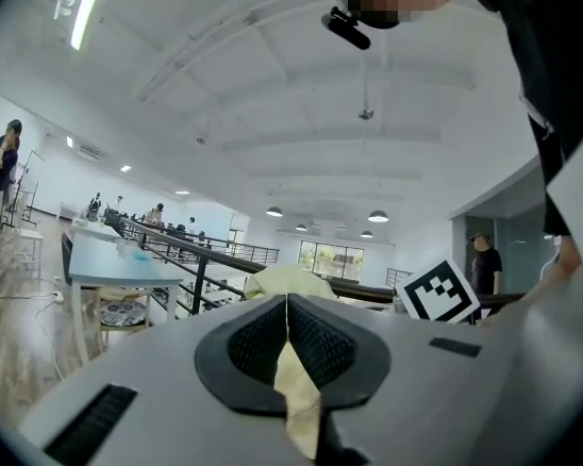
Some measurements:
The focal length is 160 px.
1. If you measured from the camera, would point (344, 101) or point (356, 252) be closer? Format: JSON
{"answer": "point (344, 101)"}
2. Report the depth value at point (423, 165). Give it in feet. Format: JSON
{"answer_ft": 10.0}
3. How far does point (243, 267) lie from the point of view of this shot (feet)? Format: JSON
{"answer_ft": 3.4}
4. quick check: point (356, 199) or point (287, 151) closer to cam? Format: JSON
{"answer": "point (287, 151)"}
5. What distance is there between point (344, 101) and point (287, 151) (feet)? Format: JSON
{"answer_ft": 6.0}
